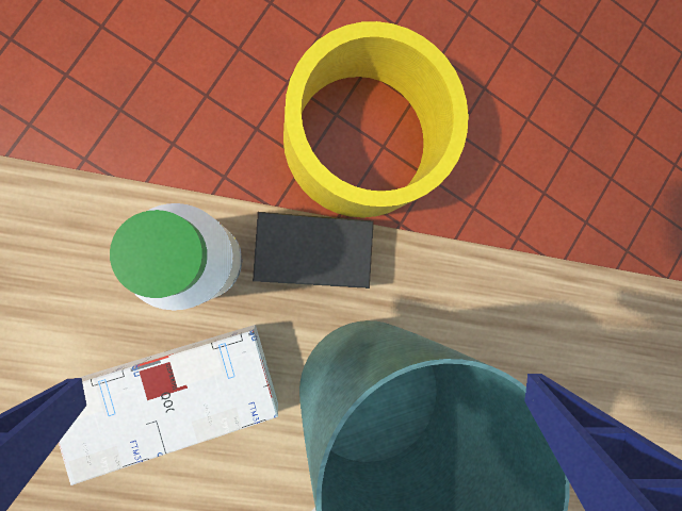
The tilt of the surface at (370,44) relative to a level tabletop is 90 degrees.
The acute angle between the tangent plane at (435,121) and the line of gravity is 0 degrees.
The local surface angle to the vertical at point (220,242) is 23 degrees.
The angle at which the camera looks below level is 82 degrees.
